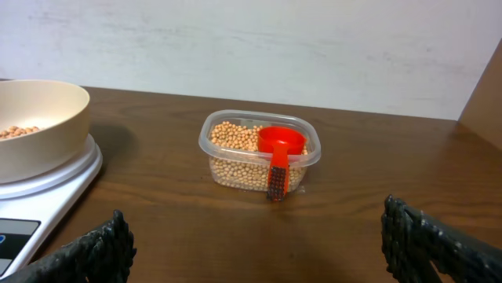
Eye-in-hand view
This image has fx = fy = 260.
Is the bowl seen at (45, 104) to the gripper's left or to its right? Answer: From the hand's current position, the bowl seen at (45, 104) is to the left.
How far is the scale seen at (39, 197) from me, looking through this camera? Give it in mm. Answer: From the lens, the scale seen at (39, 197) is about 276 millimeters away.
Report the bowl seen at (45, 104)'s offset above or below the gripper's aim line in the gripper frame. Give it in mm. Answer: The TCP, moving up or down in the gripper frame to center on the bowl seen at (45, 104), needs to go 31 millimeters down.
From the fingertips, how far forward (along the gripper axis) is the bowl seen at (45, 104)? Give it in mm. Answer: The approach depth from the fingertips to the bowl seen at (45, 104) is about 270 millimeters.
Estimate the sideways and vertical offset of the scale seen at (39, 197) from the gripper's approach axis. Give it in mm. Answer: The alignment correction needed for the scale seen at (39, 197) in the tool frame is 230 millimeters to the left and 101 millimeters down.
